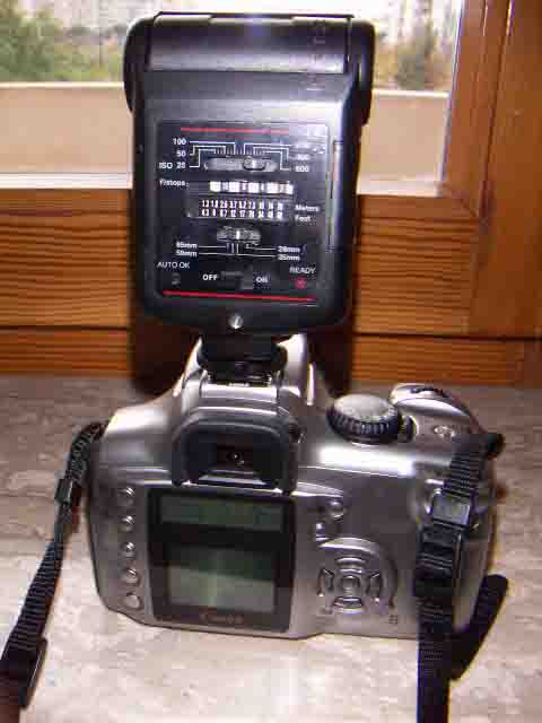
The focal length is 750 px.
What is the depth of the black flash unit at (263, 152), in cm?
25.9
